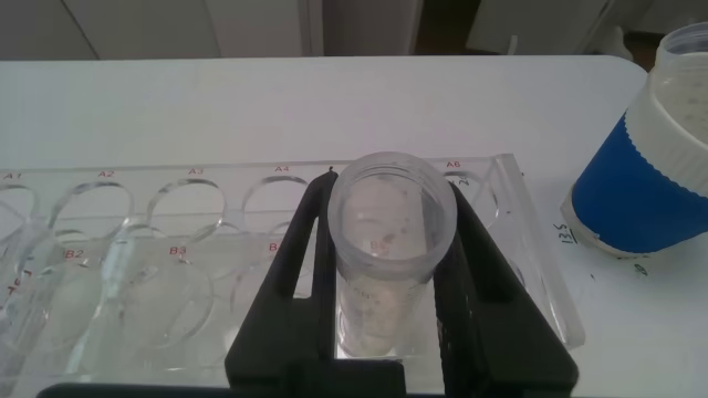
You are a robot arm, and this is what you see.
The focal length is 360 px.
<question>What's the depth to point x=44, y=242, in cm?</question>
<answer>Approximately 13.3 cm</answer>
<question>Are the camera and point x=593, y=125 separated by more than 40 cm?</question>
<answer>No</answer>
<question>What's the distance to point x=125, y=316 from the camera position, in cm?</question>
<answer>Approximately 12.6 cm</answer>
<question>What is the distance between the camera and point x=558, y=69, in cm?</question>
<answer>Approximately 30.3 cm</answer>
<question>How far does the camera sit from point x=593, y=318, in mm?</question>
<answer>Approximately 190 mm</answer>
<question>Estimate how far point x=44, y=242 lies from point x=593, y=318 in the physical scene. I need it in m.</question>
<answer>Approximately 0.255 m</answer>
